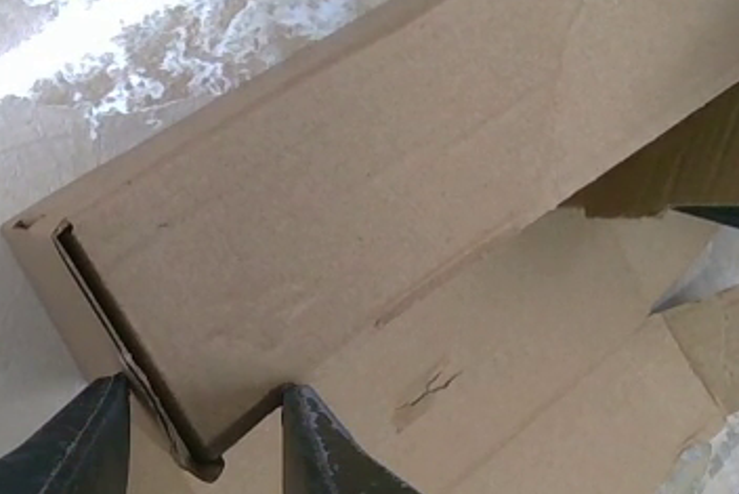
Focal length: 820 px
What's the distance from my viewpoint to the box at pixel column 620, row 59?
approximately 0.165 m

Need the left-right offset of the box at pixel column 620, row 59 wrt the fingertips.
right by 0.084 m

